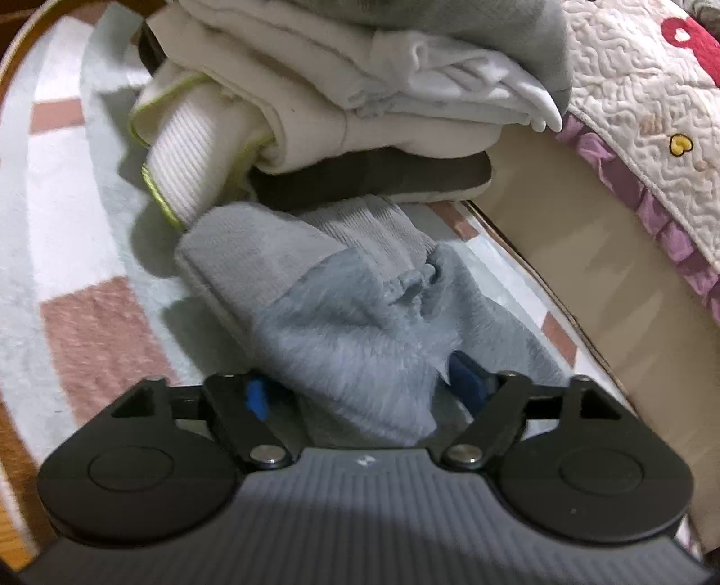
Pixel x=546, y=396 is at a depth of 8.5 cm.
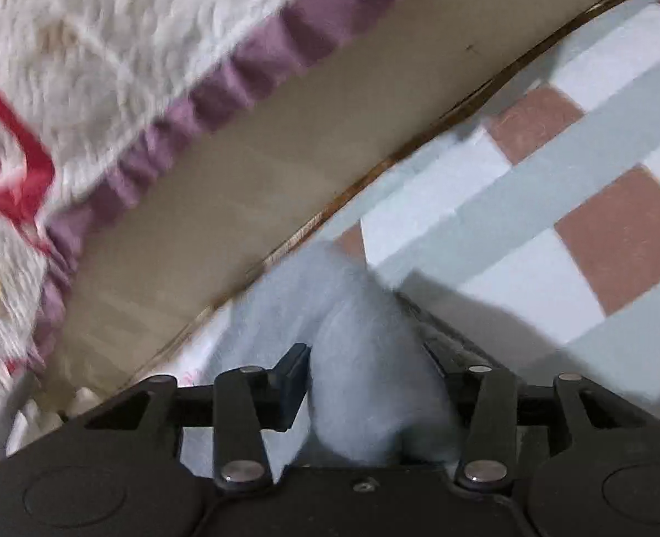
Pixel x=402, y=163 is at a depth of 36.0 cm.
